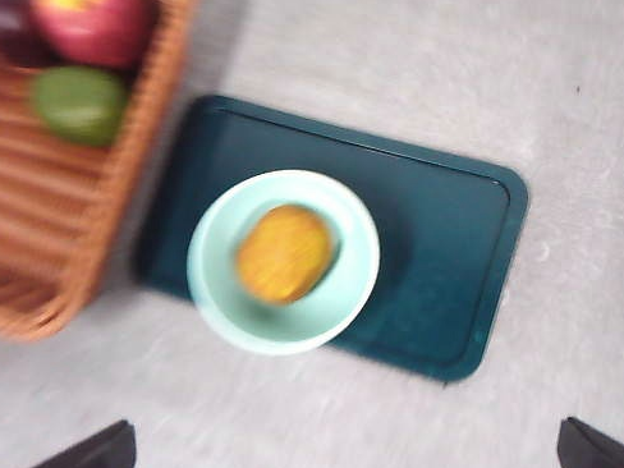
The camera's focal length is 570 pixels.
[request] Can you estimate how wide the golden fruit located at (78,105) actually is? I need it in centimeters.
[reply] 6.6 cm
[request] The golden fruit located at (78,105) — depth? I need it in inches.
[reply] 15.8 in
